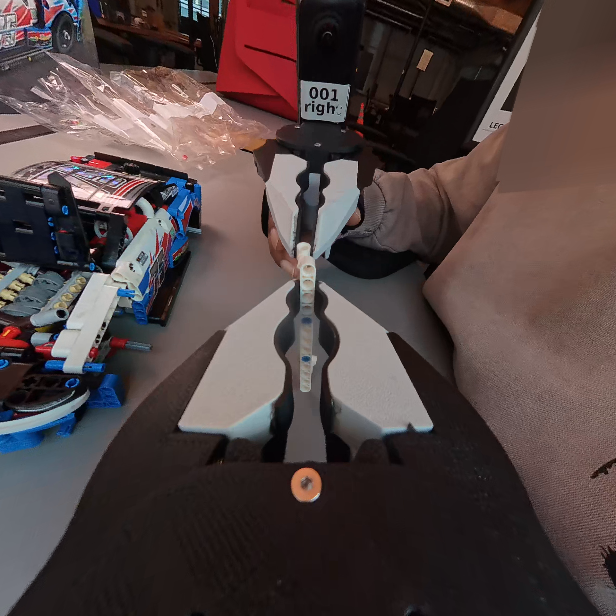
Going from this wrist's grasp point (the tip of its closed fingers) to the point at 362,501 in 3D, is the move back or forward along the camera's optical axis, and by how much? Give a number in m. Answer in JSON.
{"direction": "back", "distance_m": 0.105}

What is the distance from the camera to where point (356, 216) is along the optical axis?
7.49 inches

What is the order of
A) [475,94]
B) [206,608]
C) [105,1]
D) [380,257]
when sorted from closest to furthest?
[206,608], [380,257], [475,94], [105,1]

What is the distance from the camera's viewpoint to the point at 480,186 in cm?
30.9

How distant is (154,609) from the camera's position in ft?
0.120

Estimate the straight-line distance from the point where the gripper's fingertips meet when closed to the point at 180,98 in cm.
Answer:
58.3

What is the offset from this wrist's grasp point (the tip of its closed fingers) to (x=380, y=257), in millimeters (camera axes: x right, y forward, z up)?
(95, 182, 51)

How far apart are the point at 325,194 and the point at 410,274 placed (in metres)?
0.246

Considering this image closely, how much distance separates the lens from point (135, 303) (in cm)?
18.1

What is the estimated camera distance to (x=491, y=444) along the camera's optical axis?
0.200 ft

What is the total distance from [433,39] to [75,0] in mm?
6257

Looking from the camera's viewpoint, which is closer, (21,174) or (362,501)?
(362,501)

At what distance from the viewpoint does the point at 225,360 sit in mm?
83

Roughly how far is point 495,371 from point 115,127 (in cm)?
58.3

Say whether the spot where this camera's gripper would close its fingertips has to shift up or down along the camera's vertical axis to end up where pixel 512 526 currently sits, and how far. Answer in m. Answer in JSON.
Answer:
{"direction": "down", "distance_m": 0.055}

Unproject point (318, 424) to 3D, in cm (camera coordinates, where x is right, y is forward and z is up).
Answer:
(0.7, 17.4, -7.9)

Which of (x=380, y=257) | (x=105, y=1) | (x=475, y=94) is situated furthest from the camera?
(x=105, y=1)

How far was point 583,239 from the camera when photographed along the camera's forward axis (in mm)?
181

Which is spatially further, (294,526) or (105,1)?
(105,1)

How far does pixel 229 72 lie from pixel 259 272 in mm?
867

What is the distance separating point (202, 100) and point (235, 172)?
0.639 ft

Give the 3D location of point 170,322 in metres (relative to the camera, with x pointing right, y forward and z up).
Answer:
(-0.108, 0.202, -0.012)

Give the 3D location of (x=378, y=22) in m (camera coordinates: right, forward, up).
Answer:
(1.192, 4.396, 4.859)

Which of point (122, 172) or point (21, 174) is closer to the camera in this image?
point (21, 174)

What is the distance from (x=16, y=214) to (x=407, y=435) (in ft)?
0.687

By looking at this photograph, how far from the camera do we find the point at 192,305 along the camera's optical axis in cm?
22.1

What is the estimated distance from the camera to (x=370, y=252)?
1.099 feet
